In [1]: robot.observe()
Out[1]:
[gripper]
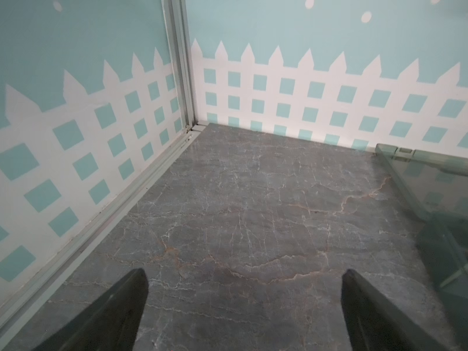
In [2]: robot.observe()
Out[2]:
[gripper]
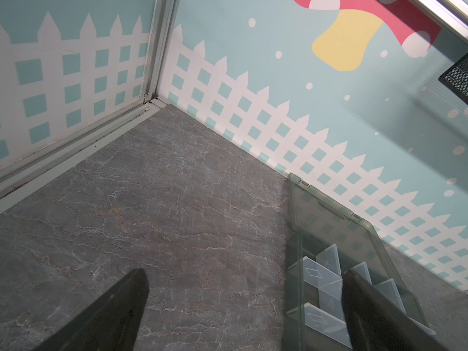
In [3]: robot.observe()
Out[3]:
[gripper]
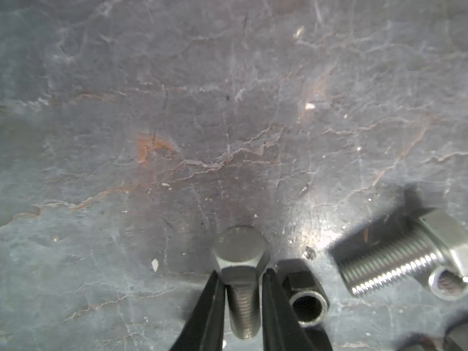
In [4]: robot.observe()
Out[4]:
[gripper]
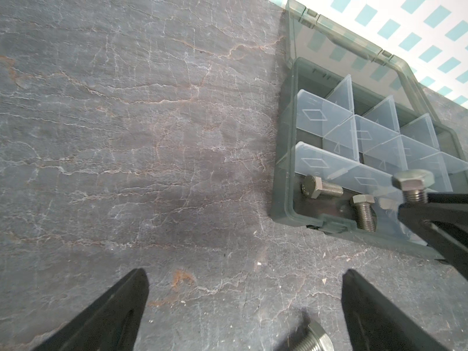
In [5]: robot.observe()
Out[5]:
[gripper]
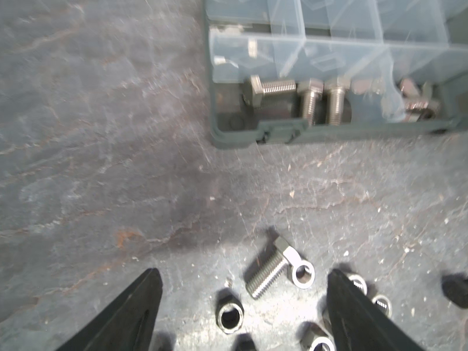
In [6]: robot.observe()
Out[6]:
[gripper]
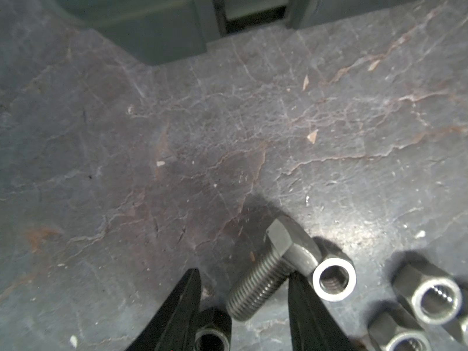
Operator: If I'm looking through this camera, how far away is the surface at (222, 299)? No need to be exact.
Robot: around 11 cm
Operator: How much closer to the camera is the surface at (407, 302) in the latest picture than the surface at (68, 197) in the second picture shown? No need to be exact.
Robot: 17 cm
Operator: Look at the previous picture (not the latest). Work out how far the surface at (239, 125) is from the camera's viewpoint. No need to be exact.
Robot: around 19 cm
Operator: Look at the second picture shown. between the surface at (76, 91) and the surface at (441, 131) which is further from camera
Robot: the surface at (441, 131)
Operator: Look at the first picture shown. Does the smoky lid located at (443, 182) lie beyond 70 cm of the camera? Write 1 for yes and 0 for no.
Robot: 0
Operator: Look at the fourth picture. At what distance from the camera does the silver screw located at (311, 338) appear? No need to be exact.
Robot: around 17 cm
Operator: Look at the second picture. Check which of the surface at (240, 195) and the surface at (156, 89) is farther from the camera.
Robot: the surface at (156, 89)
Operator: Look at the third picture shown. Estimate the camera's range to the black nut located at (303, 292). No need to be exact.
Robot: around 9 cm
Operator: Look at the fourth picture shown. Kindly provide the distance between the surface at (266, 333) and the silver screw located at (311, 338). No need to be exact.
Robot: around 4 cm
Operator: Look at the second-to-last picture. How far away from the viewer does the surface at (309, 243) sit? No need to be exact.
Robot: around 19 cm
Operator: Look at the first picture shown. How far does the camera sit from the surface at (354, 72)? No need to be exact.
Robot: around 36 cm
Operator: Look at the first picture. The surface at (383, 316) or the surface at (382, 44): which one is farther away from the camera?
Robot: the surface at (382, 44)
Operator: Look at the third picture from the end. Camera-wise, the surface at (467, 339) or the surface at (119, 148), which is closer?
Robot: the surface at (119, 148)
